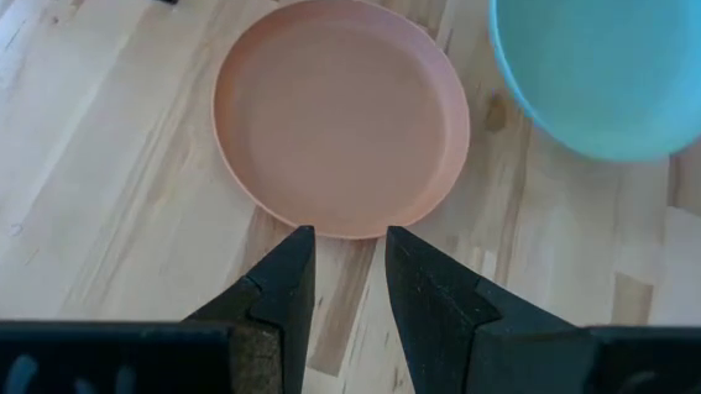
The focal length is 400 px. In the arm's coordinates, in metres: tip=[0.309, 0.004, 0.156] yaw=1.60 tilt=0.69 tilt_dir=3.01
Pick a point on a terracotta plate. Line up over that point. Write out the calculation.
Terracotta plate: at (343, 126)
Going straight down, the gripper lands at: (302, 285)
Gap right in the picture ≈ 0.029 m
Gap up in the picture ≈ 0.116 m
Picture right, in the arm's axes = (cos(yaw), sin(yaw)) = (cos(1.60), sin(1.60)) = (-0.029, 1.000)
Picture up, in the arm's axes = (-sin(yaw), cos(yaw)) = (-1.000, -0.029)
Move = gap right · picture right + gap up · picture up = 0.029 · (-0.029, 1.000) + 0.116 · (-1.000, -0.029) = (-0.117, 0.026) m
New position = tip + move = (0.309, 0.004) + (-0.117, 0.026) = (0.192, 0.030) m
Length of the move = √((-0.117)² + 0.026²) = 0.120 m
Lined up before moving (within 0.02 m)? 0.120 ≥ 0.02, so no
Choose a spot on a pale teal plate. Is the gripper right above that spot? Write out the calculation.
Pale teal plate: at (601, 11)
Going straight down, the gripper lands at: (302, 285)
Gap right in the picture ≈ 0.209 m
Gap up in the picture ≈ 0.186 m
Picture right, in the arm's axes = (cos(yaw), sin(yaw)) = (cos(1.60), sin(1.60)) = (-0.029, 1.000)
Picture up, in the arm's axes = (-sin(yaw), cos(yaw)) = (-1.000, -0.029)
Move = gap right · picture right + gap up · picture up = 0.209 · (-0.029, 1.000) + 0.186 · (-1.000, -0.029) = (-0.192, 0.204) m
New position = tip + move = (0.309, 0.004) + (-0.192, 0.204) = (0.117, 0.208) m
Length of the move = √((-0.192)² + 0.204²) = 0.280 m
Lined up (within 0.02 m)? 0.280 ≥ 0.02, so no
